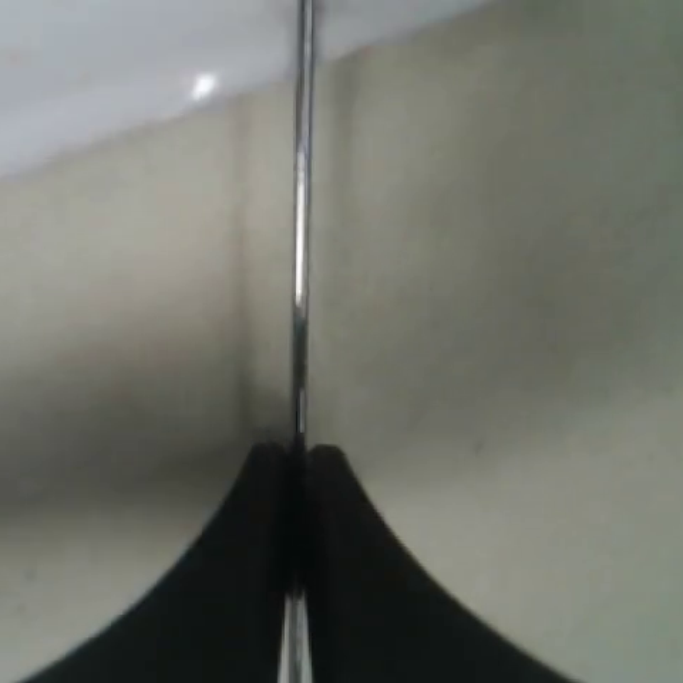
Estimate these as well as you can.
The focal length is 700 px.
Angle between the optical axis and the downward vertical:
34 deg
